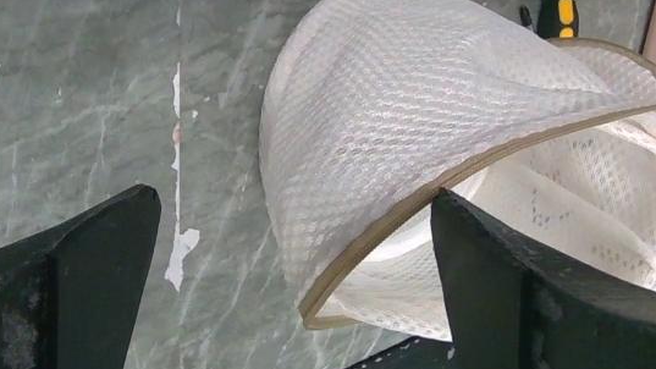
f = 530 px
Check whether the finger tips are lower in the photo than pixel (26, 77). yes
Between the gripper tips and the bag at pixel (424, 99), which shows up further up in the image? the bag at pixel (424, 99)
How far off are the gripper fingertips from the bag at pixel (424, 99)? 64 mm
